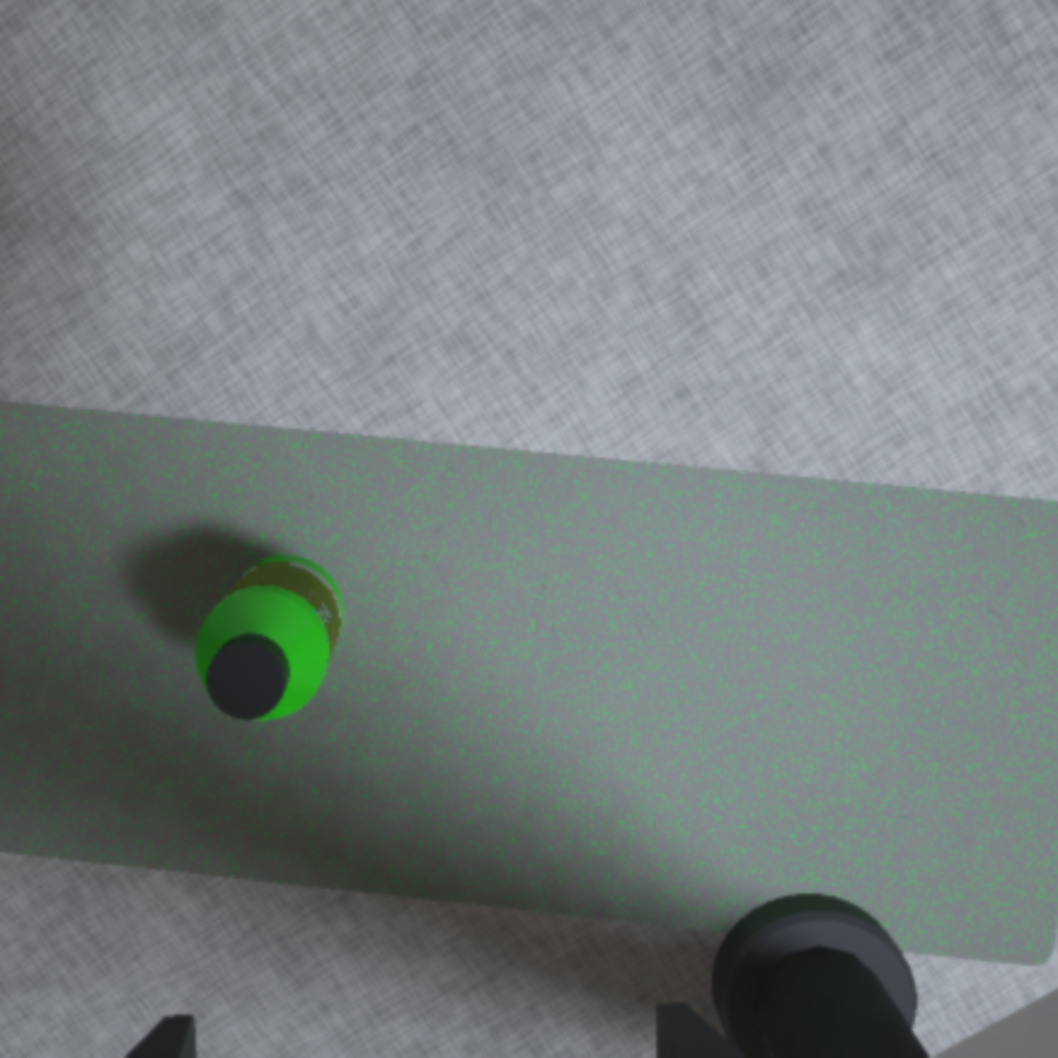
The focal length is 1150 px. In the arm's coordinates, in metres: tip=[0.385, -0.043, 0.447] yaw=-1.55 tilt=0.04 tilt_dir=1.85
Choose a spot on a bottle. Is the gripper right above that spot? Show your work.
Bottle: at (269, 637)
Where the gripper would land: (443, 568)
Offset right in the picture: about -0.066 m
Offset up in the picture: about -0.006 m
Picture right, in the arm's axes = (cos(yaw), sin(yaw)) = (cos(-1.55), sin(-1.55)) = (0.021, -1.000)
Picture up, in the arm's axes = (-sin(yaw), cos(yaw)) = (1.000, 0.021)
Move = offset right * picture right + offset up * picture up = -0.066 * (0.021, -1.000) + (-0.006) * (1.000, 0.021) = (-0.007, 0.066) m
Target = tip + move = (0.385, -0.043) + (-0.007, 0.066) = (0.378, 0.023) m
Length of the move = sqrt((-0.007)^2 + 0.066^2) = 0.066 m
Lined up (within 0.02 m)? 0.066 >= 0.02, so no
